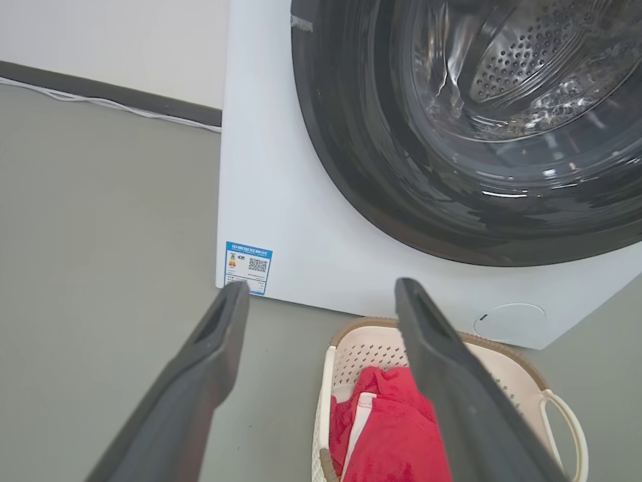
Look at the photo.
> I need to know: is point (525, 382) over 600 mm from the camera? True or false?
False.
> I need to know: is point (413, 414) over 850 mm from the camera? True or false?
False.
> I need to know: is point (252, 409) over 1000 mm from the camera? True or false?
False.
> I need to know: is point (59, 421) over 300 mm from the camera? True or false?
True.
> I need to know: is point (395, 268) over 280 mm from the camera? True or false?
True.
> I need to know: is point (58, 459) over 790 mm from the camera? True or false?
False.
